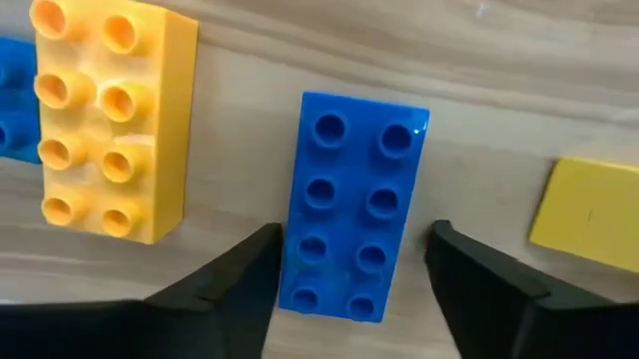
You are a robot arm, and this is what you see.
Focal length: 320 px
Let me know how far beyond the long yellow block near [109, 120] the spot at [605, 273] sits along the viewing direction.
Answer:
Roughly 29 mm farther from the camera.
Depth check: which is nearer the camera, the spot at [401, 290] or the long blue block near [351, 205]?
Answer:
The long blue block near [351, 205] sits closer.
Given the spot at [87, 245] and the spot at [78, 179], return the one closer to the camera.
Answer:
The spot at [78, 179], it seems.
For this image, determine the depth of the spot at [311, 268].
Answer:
94 mm from the camera.
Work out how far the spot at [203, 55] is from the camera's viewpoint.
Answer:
That's 97 mm.
